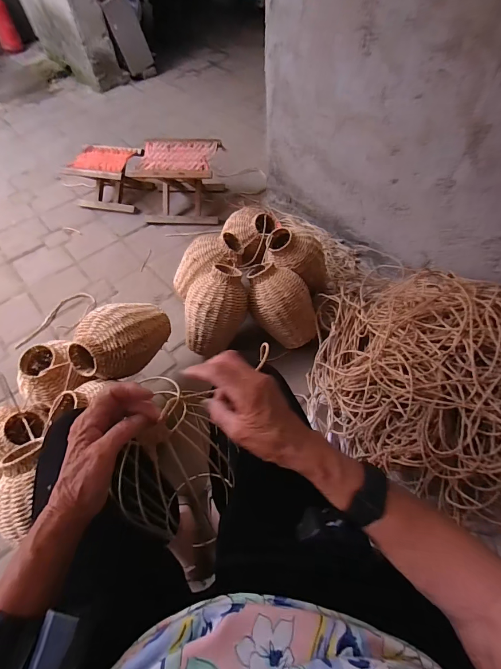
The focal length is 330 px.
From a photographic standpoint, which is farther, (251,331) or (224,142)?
(224,142)

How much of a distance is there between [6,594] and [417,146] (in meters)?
1.166

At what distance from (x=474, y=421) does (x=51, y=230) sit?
66.98 inches

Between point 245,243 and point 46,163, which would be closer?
point 245,243

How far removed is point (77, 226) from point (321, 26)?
1.193 metres

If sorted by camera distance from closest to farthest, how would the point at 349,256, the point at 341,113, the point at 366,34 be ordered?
the point at 366,34, the point at 341,113, the point at 349,256

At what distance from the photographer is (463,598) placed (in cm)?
27.7

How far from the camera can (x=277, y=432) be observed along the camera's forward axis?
1.049 feet

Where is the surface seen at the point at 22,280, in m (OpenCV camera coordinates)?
(-0.905, -0.215, 1.327)

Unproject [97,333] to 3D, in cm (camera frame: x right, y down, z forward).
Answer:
(-33.8, -0.3, 74.0)

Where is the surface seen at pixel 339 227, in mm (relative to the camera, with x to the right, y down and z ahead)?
(347, -417, 1301)

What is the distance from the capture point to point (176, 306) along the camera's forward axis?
47.08 inches

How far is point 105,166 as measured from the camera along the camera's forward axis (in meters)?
1.445

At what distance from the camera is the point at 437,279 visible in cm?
91.4

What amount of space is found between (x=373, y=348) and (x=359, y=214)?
1.944ft

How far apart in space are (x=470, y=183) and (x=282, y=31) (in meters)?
0.725

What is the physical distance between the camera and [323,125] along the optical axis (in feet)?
3.614

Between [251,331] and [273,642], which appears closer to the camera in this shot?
[273,642]

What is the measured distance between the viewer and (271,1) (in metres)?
0.987

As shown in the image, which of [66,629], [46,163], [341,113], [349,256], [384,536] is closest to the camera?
[66,629]

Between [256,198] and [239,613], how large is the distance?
1.549 m

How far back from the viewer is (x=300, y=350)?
1.029 metres

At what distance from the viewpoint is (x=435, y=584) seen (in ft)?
0.962
